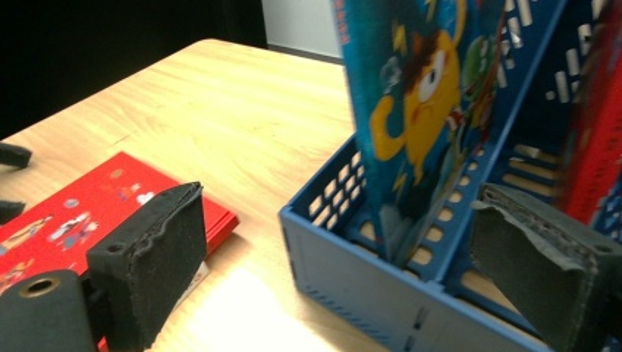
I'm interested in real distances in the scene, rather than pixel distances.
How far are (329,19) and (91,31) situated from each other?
103.6 centimetres

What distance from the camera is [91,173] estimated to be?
31.3 cm

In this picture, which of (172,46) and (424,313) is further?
(172,46)

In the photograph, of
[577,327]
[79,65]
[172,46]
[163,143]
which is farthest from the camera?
[172,46]

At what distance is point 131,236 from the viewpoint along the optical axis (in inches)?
2.57

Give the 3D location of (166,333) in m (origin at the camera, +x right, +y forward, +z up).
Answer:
(-0.099, 0.219, -0.109)

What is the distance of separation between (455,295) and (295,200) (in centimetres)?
13.3

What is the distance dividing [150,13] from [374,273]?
65.59 inches

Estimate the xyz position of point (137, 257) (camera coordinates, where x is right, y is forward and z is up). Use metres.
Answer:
(-0.034, 0.062, -0.016)

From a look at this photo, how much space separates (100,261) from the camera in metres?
0.060

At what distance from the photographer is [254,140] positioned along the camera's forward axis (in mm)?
368

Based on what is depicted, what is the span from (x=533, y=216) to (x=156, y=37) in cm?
175.1

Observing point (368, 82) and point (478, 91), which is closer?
point (368, 82)

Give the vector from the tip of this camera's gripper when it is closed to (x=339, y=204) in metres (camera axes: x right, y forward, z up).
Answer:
(0.013, 0.123, -0.012)

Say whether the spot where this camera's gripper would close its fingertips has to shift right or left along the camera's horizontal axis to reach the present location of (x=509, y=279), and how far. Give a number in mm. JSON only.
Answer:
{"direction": "right", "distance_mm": 39}

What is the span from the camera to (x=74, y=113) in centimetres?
44.5

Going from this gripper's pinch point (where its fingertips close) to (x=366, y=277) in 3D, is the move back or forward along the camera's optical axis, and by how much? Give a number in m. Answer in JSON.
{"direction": "forward", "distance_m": 0.047}

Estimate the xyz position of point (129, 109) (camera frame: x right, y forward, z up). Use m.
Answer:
(-0.251, 0.441, 0.094)

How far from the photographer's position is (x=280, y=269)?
0.814 ft

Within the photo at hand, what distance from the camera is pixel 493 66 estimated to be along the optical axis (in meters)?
0.279

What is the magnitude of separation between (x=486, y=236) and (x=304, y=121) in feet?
1.048

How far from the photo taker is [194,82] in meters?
0.483

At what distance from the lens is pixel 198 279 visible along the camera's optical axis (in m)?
0.242

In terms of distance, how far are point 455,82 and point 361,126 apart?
4.37 inches

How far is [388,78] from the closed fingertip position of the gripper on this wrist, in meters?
0.071

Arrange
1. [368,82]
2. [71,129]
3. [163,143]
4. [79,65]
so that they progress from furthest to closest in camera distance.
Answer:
[79,65] → [71,129] → [163,143] → [368,82]

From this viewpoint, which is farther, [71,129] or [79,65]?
[79,65]
